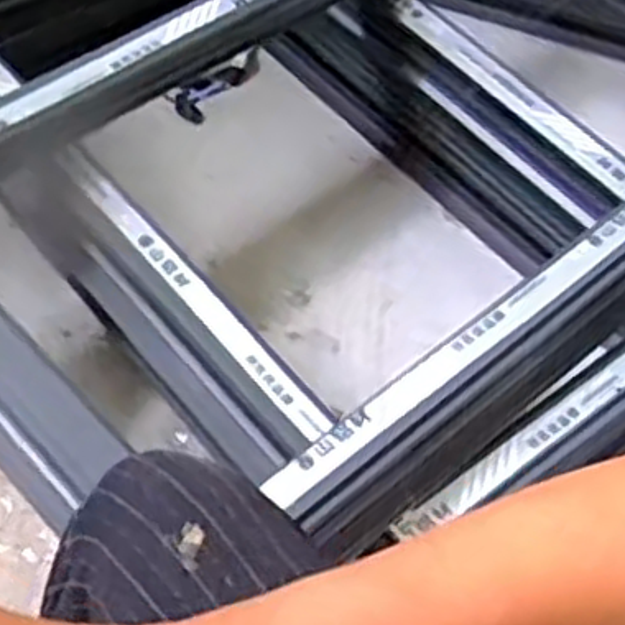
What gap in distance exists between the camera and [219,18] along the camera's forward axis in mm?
1032

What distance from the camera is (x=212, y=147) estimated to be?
133.0 centimetres

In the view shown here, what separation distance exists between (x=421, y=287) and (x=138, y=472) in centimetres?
75.8

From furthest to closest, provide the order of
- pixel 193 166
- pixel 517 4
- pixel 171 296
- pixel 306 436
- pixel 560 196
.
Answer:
pixel 517 4
pixel 193 166
pixel 560 196
pixel 171 296
pixel 306 436

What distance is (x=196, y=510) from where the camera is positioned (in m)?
0.497

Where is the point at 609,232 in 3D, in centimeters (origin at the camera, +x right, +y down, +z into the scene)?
(25.6, -6.8, 91.1)

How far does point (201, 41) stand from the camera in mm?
1040

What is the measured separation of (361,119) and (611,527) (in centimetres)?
114.4

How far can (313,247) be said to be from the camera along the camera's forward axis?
1244mm

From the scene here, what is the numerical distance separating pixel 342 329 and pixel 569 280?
0.378m

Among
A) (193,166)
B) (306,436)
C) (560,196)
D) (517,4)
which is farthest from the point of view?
(517,4)

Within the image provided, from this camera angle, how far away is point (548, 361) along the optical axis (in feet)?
2.903

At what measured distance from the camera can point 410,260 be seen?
1252 mm

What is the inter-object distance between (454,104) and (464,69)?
0.064m

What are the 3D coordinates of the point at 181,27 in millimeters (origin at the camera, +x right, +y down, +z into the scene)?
(-128, -278, 1020)

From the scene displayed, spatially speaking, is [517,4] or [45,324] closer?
[45,324]

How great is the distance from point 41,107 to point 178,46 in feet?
0.514

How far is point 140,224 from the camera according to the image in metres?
0.981

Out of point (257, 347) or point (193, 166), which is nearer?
point (257, 347)

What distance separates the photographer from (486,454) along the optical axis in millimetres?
859

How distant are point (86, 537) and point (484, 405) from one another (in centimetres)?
41.5

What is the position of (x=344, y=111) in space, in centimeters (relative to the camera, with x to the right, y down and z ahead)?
(4.3, -27.2, 141.9)

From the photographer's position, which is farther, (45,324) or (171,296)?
(45,324)
